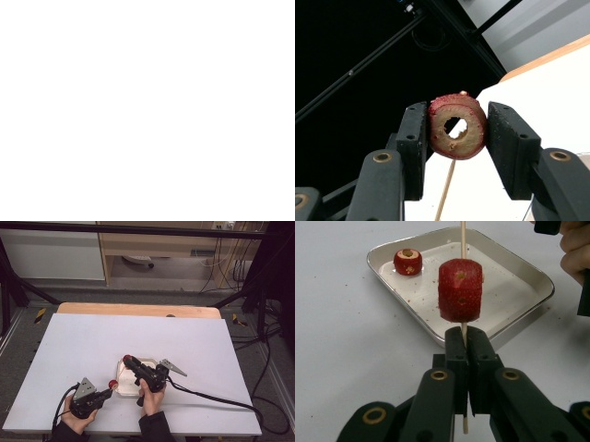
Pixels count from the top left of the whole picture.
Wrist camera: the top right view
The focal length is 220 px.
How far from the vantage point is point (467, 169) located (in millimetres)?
334

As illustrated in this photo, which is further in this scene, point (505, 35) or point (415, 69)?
point (505, 35)

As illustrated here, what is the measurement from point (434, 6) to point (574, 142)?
1.34 meters

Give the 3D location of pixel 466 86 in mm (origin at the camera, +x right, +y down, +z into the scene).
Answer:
(160, -161, 1522)

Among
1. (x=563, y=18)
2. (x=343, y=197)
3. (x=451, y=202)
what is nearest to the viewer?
(x=343, y=197)

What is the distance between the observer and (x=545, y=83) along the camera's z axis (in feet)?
1.19

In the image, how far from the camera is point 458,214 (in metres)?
0.27

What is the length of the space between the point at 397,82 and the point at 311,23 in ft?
1.74

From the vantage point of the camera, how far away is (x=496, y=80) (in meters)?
1.51

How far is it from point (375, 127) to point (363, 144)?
10.6 cm

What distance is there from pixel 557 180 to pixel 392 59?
1325mm

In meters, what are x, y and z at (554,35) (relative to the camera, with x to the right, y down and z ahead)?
(0.714, -0.480, 1.423)

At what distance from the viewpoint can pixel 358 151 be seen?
3.748 ft

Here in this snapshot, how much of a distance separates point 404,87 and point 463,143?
1.25 metres

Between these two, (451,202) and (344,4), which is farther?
(344,4)

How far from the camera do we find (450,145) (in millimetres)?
93

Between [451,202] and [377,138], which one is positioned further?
[377,138]

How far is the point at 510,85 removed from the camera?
0.48m

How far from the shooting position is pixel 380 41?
4.227ft

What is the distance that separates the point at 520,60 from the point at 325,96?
52.37 inches

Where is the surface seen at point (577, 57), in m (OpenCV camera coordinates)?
(0.211, -0.084, 0.350)

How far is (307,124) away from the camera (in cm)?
103.9

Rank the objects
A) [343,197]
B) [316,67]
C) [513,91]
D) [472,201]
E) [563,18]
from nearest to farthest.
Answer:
[343,197] → [472,201] → [513,91] → [316,67] → [563,18]
